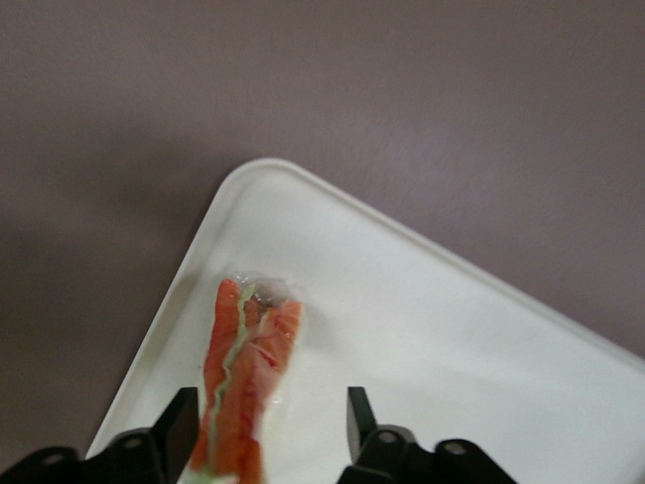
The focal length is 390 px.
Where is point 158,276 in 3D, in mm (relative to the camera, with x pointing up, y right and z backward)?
(-19, -108, -253)

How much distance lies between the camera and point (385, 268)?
0.258m

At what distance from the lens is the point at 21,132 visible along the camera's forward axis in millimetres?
232

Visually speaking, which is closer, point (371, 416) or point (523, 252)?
point (371, 416)

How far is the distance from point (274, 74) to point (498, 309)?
212 mm

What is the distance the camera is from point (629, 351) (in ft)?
0.919

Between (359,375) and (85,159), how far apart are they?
8.85 inches

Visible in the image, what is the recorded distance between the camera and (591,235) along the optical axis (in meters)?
0.263

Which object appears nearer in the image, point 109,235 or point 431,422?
point 109,235

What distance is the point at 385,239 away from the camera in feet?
0.836

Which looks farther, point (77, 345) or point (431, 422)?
point (431, 422)

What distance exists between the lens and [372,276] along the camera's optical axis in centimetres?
25.9

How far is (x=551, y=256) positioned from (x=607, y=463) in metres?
0.172

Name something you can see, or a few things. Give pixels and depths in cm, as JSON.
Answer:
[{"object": "tray", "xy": [423, 333], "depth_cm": 26.8}, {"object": "sandwich", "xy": [242, 378], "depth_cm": 20.4}]

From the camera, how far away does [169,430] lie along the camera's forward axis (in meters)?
0.117

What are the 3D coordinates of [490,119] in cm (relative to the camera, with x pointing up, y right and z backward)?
(8.0, 10.4, -24.5)

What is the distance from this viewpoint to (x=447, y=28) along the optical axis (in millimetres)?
234

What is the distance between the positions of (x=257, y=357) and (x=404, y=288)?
0.107m
